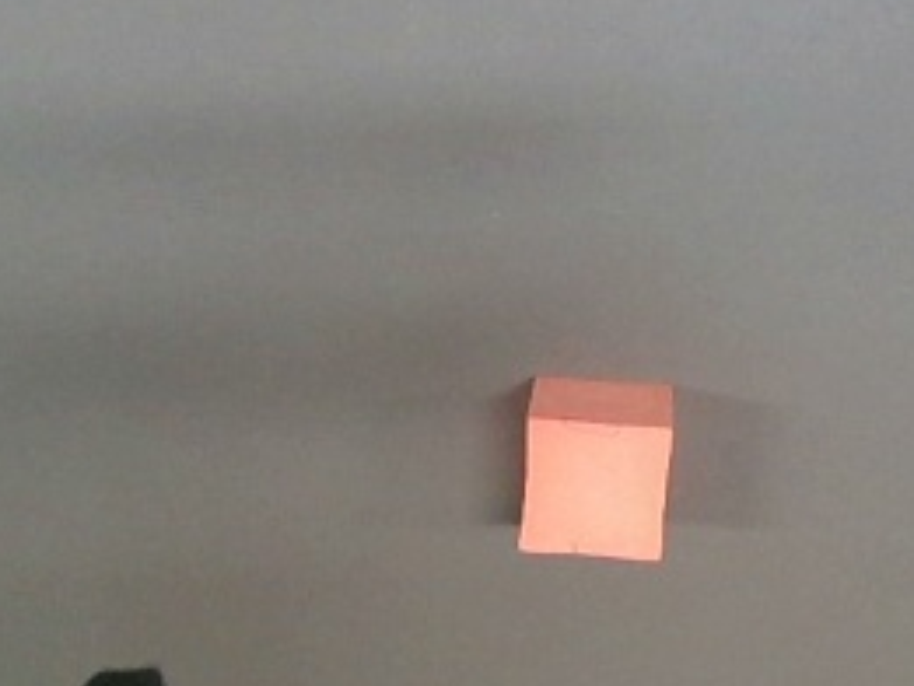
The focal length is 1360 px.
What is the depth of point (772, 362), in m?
0.626
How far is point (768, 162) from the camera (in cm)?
60.9
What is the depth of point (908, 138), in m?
0.606
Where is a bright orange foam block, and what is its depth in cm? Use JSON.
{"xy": [600, 435], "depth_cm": 57.4}
